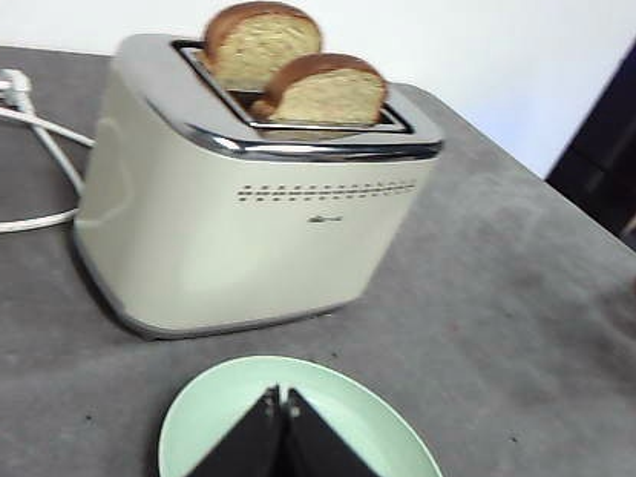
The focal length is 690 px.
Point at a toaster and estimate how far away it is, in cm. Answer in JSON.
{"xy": [224, 220], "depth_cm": 44.9}
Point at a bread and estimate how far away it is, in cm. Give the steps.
Position in the image: (255, 36)
Endpoints: (210, 71), (299, 11)
Apparent size = sqrt((299 - 210)**2 + (71 - 11)**2) = 107 px
Actual size ~ 8.1 cm
Depth = focal length * actual size / apparent size = 690 * 8.1 / 107 = 52.2 cm
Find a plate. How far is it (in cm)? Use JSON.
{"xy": [216, 399], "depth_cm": 48.2}
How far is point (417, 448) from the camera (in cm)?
49.8
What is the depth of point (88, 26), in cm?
86.1
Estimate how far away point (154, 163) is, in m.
0.440
